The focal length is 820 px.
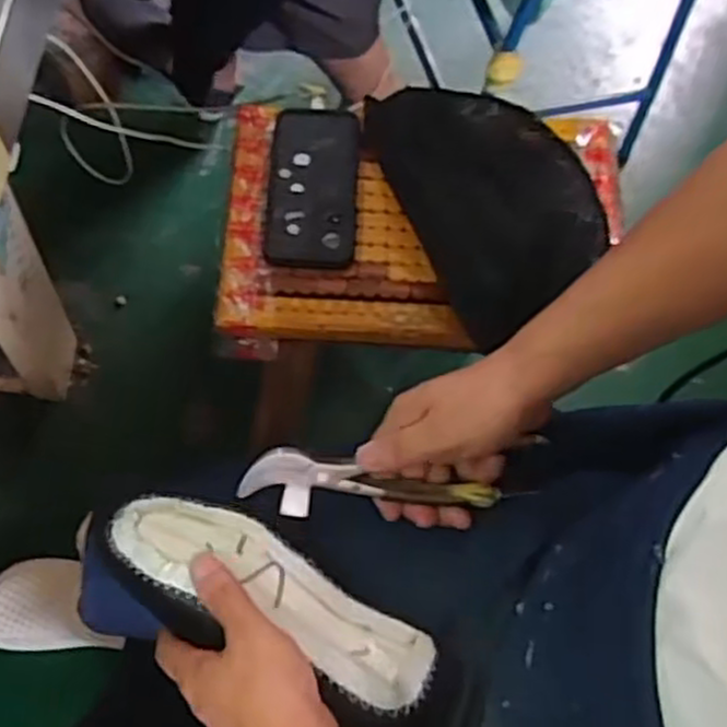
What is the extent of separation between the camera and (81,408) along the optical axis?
1139 mm

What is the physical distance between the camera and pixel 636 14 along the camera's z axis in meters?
1.546

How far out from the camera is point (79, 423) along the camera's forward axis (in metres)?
1.136

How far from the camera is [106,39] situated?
4.250 feet

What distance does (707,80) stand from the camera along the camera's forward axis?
1.559 metres

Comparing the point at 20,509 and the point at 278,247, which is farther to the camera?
the point at 20,509

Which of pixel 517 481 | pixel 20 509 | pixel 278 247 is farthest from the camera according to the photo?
pixel 20 509

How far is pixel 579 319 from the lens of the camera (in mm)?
495

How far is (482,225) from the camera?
2.361 ft

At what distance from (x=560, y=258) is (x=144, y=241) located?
2.592 feet

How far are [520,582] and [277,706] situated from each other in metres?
0.167

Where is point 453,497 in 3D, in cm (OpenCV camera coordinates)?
(5.5, 8.9, 54.3)

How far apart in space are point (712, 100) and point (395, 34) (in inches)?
21.56

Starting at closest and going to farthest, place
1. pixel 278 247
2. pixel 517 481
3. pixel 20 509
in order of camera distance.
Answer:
pixel 517 481 < pixel 278 247 < pixel 20 509

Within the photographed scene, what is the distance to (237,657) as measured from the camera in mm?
443

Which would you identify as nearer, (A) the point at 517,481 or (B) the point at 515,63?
(A) the point at 517,481

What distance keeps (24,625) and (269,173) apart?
61.6cm

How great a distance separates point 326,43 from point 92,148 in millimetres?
324

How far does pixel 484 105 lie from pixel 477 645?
49.5 cm

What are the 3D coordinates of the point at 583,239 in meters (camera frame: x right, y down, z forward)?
(0.166, -0.093, 0.687)

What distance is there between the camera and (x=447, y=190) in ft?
2.456

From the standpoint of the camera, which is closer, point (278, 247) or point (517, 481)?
point (517, 481)

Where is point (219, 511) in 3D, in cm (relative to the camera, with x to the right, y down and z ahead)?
(-9.6, 9.7, 52.2)
